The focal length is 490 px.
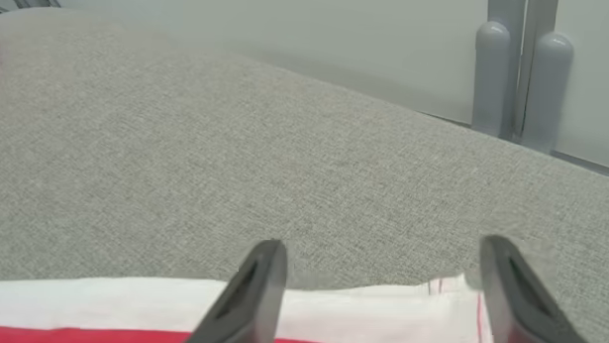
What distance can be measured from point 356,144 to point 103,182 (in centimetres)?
14.4

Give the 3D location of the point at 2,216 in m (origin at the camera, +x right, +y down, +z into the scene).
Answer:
(-0.167, 0.026, 0.290)

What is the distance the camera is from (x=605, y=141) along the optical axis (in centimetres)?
53.3

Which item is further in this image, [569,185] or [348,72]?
[348,72]

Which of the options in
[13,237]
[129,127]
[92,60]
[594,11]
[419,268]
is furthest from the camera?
[594,11]

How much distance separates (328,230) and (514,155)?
109 mm

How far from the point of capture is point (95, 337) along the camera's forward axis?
0.21 meters

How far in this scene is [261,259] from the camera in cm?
10.3

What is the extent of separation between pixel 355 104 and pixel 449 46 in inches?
13.23

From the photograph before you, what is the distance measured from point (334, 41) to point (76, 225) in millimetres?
518

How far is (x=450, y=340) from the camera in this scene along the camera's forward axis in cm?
17.2

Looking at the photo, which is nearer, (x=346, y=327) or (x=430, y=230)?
(x=346, y=327)

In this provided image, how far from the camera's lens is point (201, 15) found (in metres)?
0.87

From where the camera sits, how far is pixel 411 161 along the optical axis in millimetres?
257

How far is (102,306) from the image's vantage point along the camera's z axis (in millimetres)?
221

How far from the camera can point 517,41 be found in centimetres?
52.9

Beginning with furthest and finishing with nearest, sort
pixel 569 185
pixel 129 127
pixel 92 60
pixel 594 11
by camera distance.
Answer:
pixel 594 11, pixel 92 60, pixel 129 127, pixel 569 185

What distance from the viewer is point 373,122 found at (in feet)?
0.95

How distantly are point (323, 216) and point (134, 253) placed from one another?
0.09 metres

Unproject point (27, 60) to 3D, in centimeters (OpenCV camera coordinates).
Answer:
(-22.1, -8.8, 42.9)

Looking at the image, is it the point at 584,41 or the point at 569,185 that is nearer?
the point at 569,185

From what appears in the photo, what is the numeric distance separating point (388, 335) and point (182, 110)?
0.21m

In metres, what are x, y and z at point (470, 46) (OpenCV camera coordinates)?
(0.197, -0.147, 0.570)
